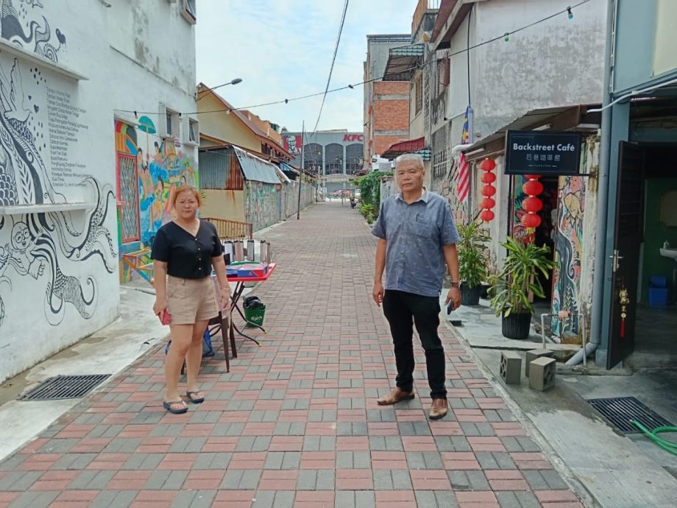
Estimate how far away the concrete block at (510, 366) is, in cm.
492.6
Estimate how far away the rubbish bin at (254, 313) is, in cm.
668.4
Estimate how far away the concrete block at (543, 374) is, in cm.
482.4
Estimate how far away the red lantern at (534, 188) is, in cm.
684.0
